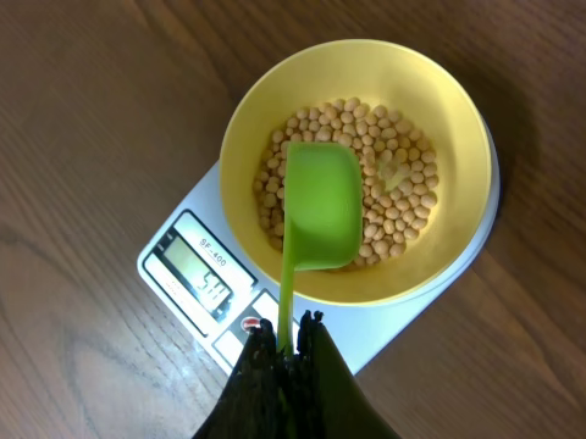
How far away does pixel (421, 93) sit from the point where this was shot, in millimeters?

190 mm.

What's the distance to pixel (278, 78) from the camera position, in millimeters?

190 mm.

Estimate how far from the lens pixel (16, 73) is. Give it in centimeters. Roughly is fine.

31 cm.

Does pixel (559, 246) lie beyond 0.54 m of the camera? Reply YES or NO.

NO.

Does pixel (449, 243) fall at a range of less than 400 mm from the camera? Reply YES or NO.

YES.

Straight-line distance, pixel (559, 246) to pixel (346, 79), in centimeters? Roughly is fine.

16 cm.

